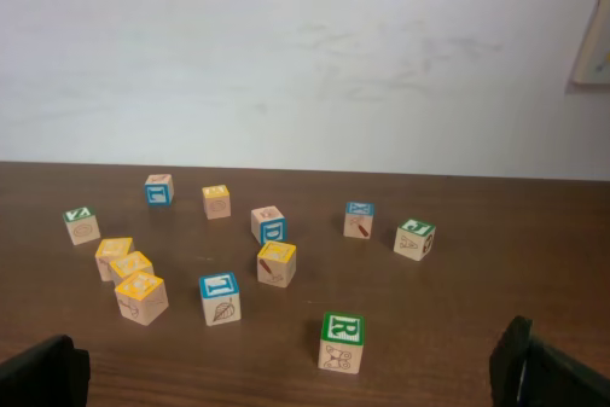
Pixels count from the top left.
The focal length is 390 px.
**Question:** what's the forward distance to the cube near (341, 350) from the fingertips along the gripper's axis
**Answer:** about 14.5 cm

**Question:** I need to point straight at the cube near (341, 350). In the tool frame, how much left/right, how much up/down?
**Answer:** right 5.1 cm / down 13.4 cm

